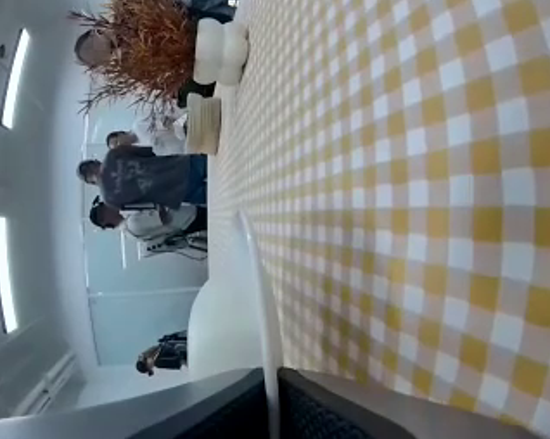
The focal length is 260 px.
Q1. What's the camera depth reading for the spot at pixel 369,348? Reply in plain English.
A1. Relative to the camera, the spot at pixel 369,348 sits at a depth of 12.0 cm.

Q2. Which is farther from the spot the photo was taken from, the spot at pixel 436,78 or the spot at pixel 315,265? Reply in plain English.
A2. For the spot at pixel 436,78 versus the spot at pixel 315,265, the deeper object is the spot at pixel 315,265.

Q3. Please tell me the depth of the spot at pixel 473,311 as seen from the camera. Reply in plain English.
A3. From the look of it, the spot at pixel 473,311 is 7.1 cm from the camera.

Q4. Let me know whether the spot at pixel 115,232 is farther from the camera than 650 cm.
A4. nope

Q5. closest to cam between the spot at pixel 379,232 and the spot at pixel 78,318? Reply in plain English.
A5. Looking at the spot at pixel 379,232 and the spot at pixel 78,318, what sits nearer the lens is the spot at pixel 379,232.

